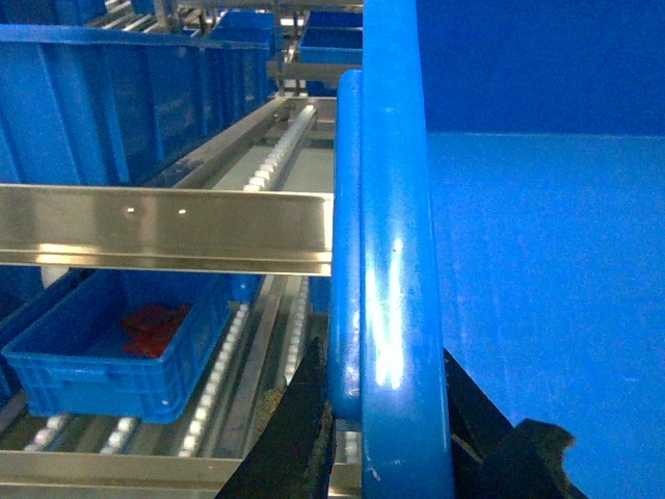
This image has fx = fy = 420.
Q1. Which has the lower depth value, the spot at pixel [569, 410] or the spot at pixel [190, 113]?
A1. The spot at pixel [569, 410].

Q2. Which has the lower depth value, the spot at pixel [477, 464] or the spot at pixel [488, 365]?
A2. The spot at pixel [477, 464].

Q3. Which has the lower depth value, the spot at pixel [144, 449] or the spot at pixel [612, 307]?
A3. The spot at pixel [612, 307].

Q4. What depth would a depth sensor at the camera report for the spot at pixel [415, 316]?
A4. Roughly 7.9 cm.

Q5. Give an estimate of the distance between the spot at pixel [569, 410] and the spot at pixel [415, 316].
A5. Roughly 19.2 cm.

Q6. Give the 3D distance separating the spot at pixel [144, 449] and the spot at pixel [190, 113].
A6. Roughly 67.4 cm.

